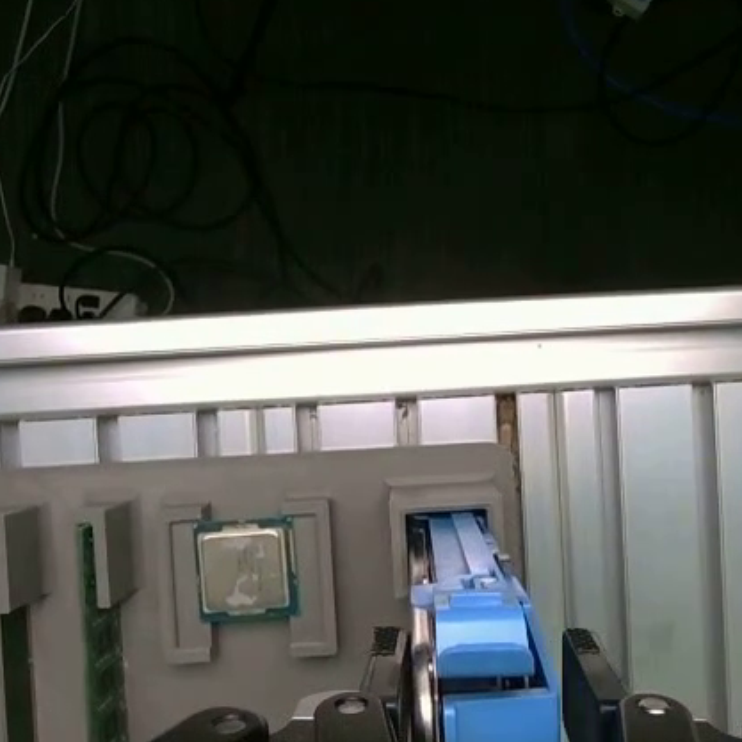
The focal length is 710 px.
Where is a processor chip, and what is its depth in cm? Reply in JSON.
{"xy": [248, 582], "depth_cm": 26.1}
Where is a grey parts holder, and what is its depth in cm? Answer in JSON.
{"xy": [347, 500], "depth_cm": 27.3}
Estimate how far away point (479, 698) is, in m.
0.125
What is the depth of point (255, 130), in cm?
110.2
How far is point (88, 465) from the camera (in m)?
0.273
